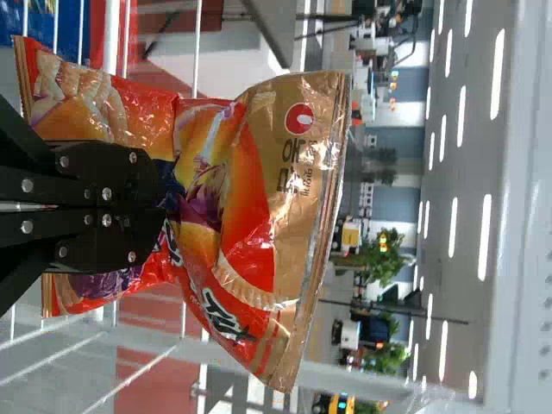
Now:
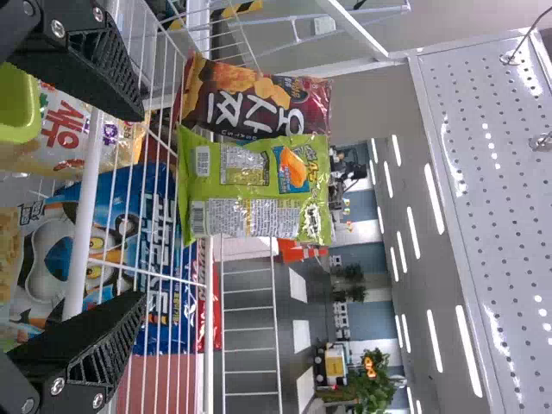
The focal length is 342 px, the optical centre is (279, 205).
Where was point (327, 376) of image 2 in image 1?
[341, 244]
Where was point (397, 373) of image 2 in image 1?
[408, 253]
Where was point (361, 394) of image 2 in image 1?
[370, 263]
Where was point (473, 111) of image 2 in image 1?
out of view
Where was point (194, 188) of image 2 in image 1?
out of view
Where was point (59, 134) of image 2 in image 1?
out of view
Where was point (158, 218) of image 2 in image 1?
out of view
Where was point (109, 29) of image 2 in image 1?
moved
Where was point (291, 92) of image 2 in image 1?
out of view
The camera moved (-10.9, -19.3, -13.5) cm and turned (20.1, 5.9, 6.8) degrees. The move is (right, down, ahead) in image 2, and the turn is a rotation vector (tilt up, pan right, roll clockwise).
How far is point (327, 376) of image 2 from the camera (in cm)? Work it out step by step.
In image 1: (341, 244)
Lens distortion: small
Without the rotation = (341, 244) rotated by (-20.1, -5.9, -6.8) degrees = (322, 368)
Disparity in y = 368 − 376 = -8 px, too small to triangulate
Depth ≈ 625.2 cm
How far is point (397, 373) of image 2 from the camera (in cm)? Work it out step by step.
In image 1: (408, 253)
Lens distortion: small
Without the rotation = (408, 253) rotated by (-20.1, -5.9, -6.8) degrees = (393, 367)
Disparity in y = 367 − 373 = -6 px, too small to triangulate
Depth ≈ 655.0 cm
